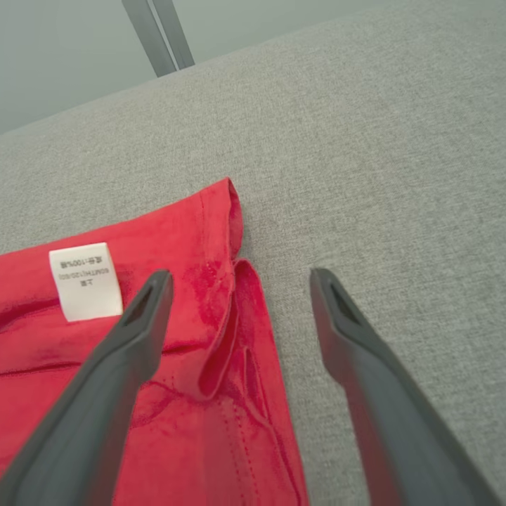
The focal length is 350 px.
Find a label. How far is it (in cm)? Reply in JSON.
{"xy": [83, 269], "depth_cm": 14.4}
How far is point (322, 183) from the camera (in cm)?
18.2
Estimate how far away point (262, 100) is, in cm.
24.9
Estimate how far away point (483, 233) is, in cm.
14.3
